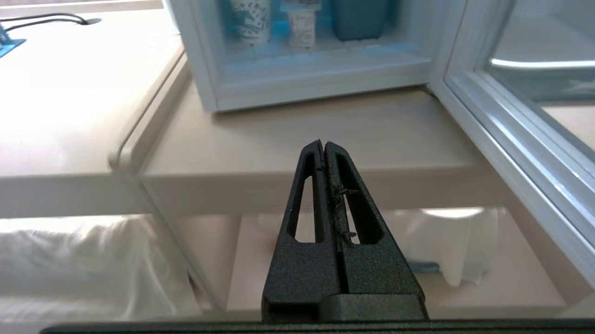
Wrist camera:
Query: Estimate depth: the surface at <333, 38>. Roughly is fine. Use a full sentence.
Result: The distance between the lens and the surface at <333, 38> is 508 millimetres.
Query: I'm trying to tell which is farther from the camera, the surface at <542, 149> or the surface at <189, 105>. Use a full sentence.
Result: Of the surface at <542, 149> and the surface at <189, 105>, the more distant from the viewpoint is the surface at <189, 105>.
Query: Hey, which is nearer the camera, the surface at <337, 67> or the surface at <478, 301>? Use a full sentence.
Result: Of the surface at <337, 67> and the surface at <478, 301>, the one in front from the camera's view is the surface at <337, 67>.
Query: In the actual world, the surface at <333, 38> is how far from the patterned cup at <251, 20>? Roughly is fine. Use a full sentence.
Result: From the surface at <333, 38> to the patterned cup at <251, 20> it is 139 millimetres.
